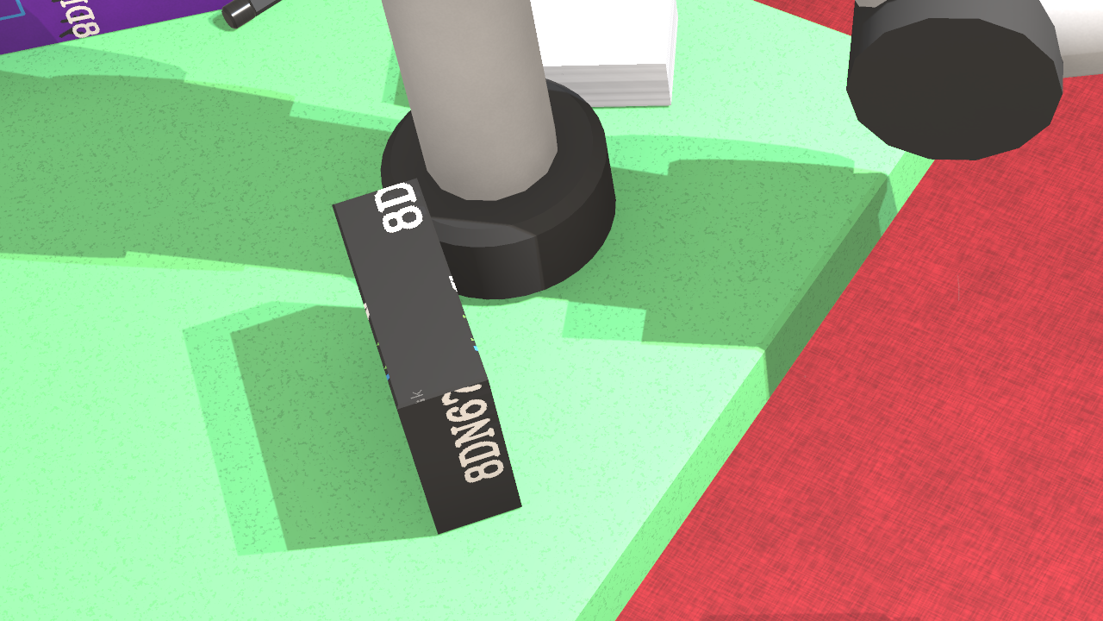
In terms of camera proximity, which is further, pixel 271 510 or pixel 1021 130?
pixel 271 510

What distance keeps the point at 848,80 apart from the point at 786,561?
879 mm

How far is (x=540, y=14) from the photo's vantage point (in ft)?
2.471

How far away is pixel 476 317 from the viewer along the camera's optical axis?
2.322ft

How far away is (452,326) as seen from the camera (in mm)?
620

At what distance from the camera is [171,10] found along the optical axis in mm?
806

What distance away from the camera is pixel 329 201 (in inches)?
29.37

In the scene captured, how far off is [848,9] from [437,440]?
3.811 feet

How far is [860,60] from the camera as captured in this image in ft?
1.890

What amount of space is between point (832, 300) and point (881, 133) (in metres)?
0.134

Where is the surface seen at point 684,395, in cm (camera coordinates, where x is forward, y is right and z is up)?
(67.9, 4.1, -2.6)

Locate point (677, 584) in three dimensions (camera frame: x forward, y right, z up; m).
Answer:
(1.431, 0.082, -0.178)

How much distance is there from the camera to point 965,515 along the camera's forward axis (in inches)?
56.45

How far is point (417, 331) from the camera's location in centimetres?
62.1

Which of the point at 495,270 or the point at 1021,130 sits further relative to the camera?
the point at 495,270

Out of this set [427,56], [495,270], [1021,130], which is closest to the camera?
[1021,130]

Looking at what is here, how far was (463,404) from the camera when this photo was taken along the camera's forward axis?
61.4 cm

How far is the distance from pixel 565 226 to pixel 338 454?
10.0 centimetres

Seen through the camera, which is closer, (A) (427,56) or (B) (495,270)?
(A) (427,56)

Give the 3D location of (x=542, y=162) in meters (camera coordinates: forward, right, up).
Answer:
(0.689, -0.003, 0.046)

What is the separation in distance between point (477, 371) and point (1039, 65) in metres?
0.172

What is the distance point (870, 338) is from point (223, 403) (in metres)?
0.890

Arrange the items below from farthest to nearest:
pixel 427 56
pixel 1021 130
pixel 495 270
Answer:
pixel 495 270 → pixel 427 56 → pixel 1021 130
